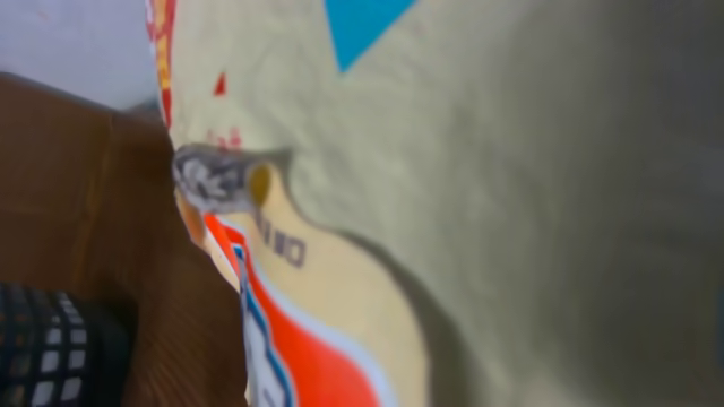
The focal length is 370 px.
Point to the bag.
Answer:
(509, 170)

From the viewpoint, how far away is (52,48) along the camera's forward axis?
0.519m

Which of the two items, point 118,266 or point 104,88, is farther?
point 104,88

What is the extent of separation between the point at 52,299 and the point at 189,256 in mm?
216

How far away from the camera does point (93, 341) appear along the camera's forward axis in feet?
1.325

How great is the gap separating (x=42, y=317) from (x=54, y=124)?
0.429 meters

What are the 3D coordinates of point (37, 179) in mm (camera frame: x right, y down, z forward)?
(-572, -41, 647)

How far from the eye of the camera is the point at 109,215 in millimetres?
612

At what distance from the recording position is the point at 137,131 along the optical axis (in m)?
0.609

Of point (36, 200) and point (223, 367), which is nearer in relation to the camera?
point (223, 367)

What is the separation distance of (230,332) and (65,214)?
1.912ft

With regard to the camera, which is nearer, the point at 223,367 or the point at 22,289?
the point at 223,367

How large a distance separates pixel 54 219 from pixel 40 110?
0.645ft

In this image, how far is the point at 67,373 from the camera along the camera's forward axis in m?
0.376

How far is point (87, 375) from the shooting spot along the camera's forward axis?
0.389m

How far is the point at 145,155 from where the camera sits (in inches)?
21.78

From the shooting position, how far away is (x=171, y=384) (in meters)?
0.350

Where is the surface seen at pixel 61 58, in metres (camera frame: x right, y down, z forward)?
(-0.446, -0.216, 0.545)
